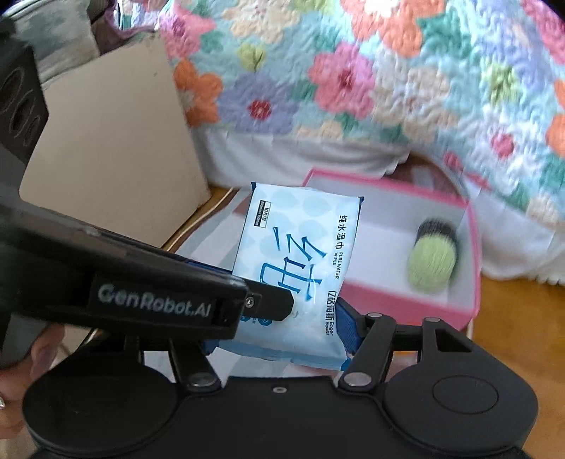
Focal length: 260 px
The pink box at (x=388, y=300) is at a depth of 282 mm.
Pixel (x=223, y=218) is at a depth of 535 mm.
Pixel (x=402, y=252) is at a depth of 415 mm.
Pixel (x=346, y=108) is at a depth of 442 mm.
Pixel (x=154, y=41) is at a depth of 302 mm.
